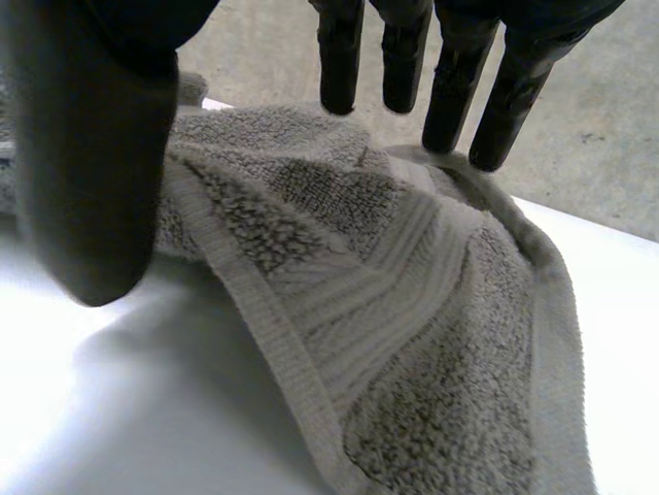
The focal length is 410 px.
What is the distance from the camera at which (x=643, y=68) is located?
51.4 centimetres

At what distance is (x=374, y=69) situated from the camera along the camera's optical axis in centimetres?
60.5

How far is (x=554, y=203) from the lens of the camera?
589 millimetres

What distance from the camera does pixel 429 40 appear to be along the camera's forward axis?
57.1 centimetres

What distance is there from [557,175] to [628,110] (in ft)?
0.373

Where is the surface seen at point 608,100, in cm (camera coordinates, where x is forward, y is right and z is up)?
(53.4, 37.5, 19.1)

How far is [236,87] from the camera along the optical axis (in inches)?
26.50

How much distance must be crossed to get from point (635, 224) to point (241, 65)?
0.641m

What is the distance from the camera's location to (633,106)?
0.528m

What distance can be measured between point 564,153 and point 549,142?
0.085 feet

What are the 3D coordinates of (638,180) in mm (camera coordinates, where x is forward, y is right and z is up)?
(552, 430, 87)

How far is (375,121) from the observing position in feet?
2.057

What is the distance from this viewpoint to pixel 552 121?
55.9 centimetres

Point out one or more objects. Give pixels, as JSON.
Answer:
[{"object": "towel", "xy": [412, 340]}]

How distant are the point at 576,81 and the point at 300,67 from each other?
39.2 centimetres
